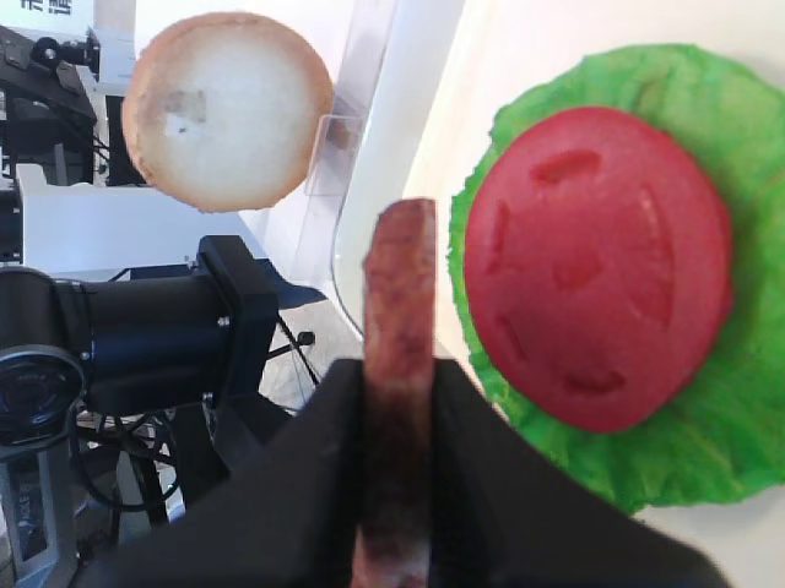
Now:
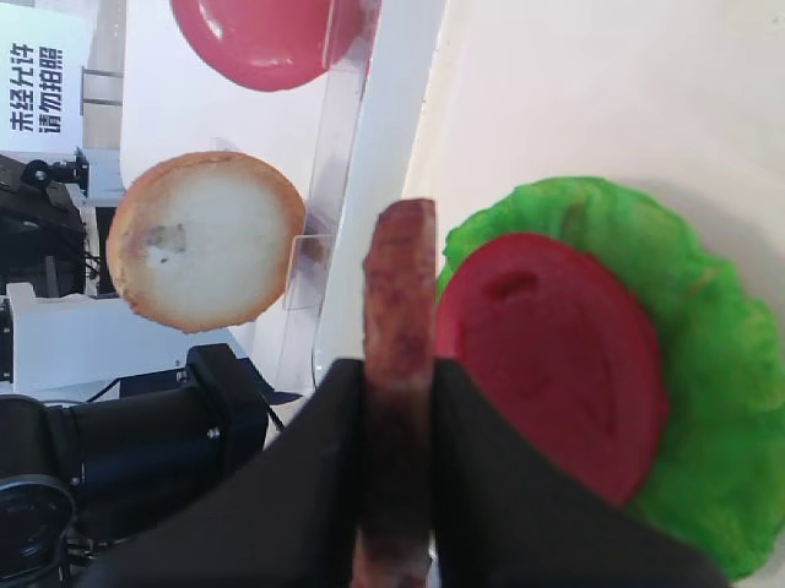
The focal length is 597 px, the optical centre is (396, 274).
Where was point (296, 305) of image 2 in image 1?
[318, 192]
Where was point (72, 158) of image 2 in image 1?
[83, 39]
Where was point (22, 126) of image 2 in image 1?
[32, 5]
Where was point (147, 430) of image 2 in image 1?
[158, 313]
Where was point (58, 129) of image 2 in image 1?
[68, 11]
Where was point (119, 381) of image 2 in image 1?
[129, 270]
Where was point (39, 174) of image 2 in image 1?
[49, 52]
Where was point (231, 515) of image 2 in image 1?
on the gripper
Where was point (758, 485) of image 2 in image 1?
out of view
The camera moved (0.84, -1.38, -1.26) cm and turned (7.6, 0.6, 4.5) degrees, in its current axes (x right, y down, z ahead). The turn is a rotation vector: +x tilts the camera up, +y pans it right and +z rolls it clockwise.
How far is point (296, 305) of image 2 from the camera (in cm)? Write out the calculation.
In image 1: (318, 192)
Lens distortion: small
Without the rotation = (318, 192) rotated by (-7.6, -0.6, -4.5) degrees = (309, 278)
Parallax in y = 278 - 305 = -27 px
Pixels from centre = 278 - 274 = 4 px
Depth = (focal length * move down - pixels from centre * move ahead) / parallax = (597 * (-1.38) - 4 * (-1.26)) / (-27) = (-823.86 - (-5.04)) / (-27) = -818.82 / (-27) = 30.3 cm
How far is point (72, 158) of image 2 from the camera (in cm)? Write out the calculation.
In image 1: (83, 39)
Lens distortion: small
Without the rotation = (83, 39) rotated by (-7.6, -0.6, -4.5) degrees = (74, 150)
Parallax in y = 150 - 158 = -8 px, too small to triangulate
Estimated depth ≈ 116.1 cm
